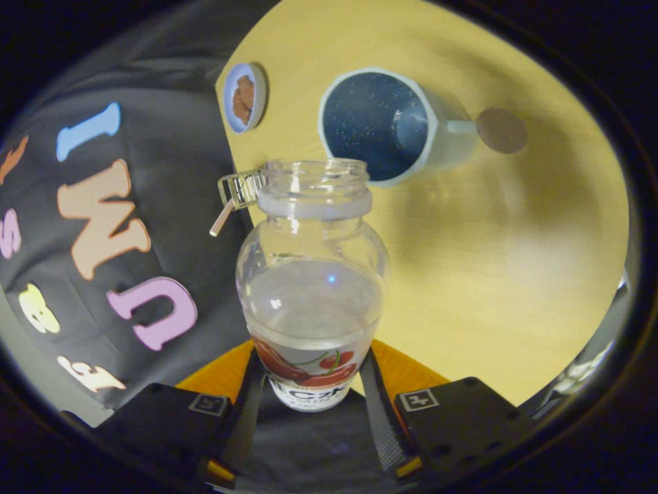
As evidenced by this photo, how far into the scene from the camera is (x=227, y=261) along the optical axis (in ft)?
2.326

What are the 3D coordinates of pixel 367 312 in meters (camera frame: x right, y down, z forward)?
(0.016, 0.030, 0.085)

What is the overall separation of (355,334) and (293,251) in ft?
0.150

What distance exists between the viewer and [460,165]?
6.24 inches

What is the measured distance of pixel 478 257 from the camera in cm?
18.4

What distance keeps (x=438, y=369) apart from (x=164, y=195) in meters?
0.850

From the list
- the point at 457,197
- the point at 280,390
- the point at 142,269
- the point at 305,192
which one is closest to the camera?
the point at 305,192

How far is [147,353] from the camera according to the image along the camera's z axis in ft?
1.764

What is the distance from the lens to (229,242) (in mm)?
704

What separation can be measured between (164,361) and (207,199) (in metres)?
0.734

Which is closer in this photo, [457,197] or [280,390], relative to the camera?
[280,390]

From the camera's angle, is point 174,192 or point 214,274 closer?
point 174,192

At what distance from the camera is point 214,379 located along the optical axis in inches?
3.17

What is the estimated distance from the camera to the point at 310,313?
78mm

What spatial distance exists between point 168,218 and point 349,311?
0.707 metres

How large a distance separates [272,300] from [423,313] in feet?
0.884

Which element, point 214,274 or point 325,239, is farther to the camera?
point 214,274

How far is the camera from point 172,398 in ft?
0.170

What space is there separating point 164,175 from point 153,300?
0.472 metres

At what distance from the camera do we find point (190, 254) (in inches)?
24.60

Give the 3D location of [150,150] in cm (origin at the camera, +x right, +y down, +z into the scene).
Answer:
(-54.7, -35.9, 46.8)

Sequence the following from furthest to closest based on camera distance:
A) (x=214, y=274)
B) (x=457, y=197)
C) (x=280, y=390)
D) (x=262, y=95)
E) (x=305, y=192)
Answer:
(x=214, y=274) → (x=262, y=95) → (x=457, y=197) → (x=280, y=390) → (x=305, y=192)

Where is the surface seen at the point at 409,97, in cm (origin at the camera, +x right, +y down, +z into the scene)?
(6.9, -14.1, 13.5)
